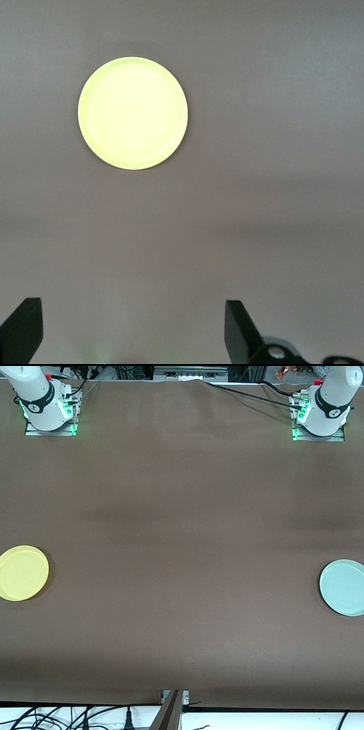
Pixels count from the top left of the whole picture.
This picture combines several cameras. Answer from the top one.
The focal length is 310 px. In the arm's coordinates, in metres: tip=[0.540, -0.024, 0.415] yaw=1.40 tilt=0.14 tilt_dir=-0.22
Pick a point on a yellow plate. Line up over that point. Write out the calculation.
Yellow plate: pixel (132, 112)
Where the gripper would land: (150, 169)
Error right in the picture ≈ -0.030 m
Error up in the picture ≈ 0.101 m
Picture right, in the arm's axes = (cos(yaw), sin(yaw)) = (cos(1.40), sin(1.40)) = (0.170, 0.985)
Picture up, in the arm's axes = (-sin(yaw), cos(yaw)) = (-0.985, 0.170)
Move = error right · picture right + error up · picture up = -0.030 · (0.170, 0.985) + 0.101 · (-0.985, 0.170) = (-0.105, -0.012) m
New position = tip + move = (0.540, -0.024) + (-0.105, -0.012) = (0.435, -0.036) m
Distance to move = √((-0.105)² + (-0.012)²) = 0.106 m
Lined up to begin with (within 0.02 m)? 0.106 ≥ 0.02, so no
